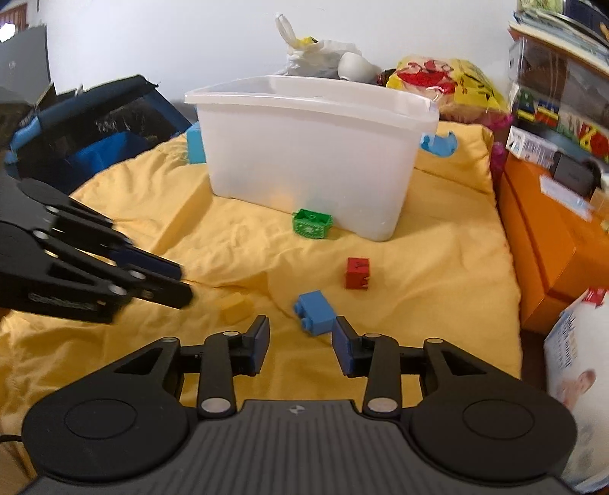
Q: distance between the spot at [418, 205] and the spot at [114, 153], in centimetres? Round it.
About 72 cm.
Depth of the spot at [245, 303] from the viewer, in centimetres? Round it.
Its depth is about 22 cm.
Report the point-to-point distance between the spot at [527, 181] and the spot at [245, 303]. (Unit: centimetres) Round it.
Somewhere around 37 cm.
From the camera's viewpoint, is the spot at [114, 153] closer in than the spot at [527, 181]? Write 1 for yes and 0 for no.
0
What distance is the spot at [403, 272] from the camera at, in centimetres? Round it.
It's about 25 cm away.
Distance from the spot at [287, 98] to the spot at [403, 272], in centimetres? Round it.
About 18 cm apart.
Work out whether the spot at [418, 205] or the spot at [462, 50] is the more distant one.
The spot at [462, 50] is further away.
